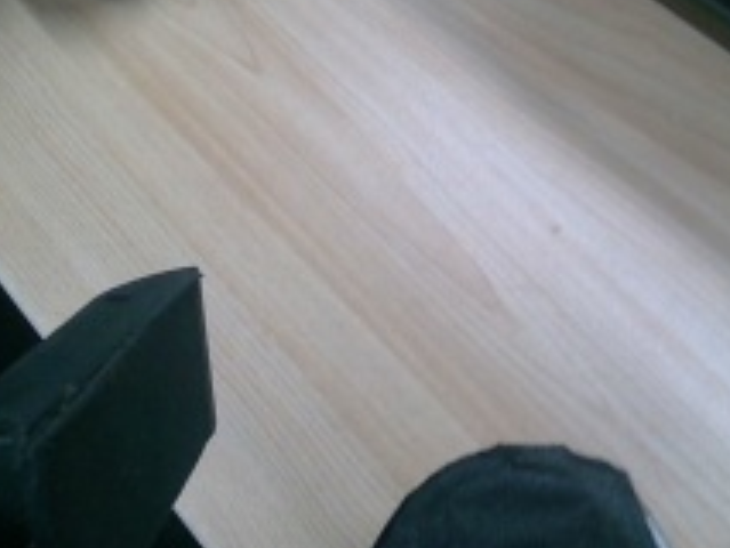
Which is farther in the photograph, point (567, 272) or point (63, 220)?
point (63, 220)

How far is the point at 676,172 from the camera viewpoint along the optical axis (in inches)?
11.16

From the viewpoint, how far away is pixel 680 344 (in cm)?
25.2

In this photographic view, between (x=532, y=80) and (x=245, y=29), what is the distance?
5.01 inches

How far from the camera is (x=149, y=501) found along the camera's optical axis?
82 millimetres

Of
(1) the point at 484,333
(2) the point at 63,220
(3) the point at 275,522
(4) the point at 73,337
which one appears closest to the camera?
(4) the point at 73,337

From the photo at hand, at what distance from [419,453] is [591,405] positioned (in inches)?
2.34

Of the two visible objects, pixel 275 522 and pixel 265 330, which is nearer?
pixel 275 522

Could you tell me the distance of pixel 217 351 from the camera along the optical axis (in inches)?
10.38

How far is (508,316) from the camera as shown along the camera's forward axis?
26.1 cm

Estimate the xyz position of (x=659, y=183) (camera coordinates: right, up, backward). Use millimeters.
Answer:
(116, 36, -282)

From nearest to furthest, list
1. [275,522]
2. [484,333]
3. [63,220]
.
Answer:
1. [275,522]
2. [484,333]
3. [63,220]

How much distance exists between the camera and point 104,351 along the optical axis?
0.077m

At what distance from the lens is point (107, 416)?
74mm

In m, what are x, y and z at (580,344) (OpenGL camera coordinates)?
(0.076, -0.025, -0.255)

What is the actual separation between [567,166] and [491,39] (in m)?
0.073

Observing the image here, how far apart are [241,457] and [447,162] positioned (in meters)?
0.133

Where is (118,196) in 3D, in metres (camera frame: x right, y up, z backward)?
(-0.092, 0.029, -0.294)

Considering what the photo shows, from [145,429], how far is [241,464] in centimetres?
17.2

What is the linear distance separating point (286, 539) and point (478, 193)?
140 millimetres

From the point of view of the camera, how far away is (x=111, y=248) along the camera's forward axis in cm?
28.4

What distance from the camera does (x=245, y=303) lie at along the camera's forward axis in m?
0.271

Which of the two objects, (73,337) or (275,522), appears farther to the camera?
(275,522)
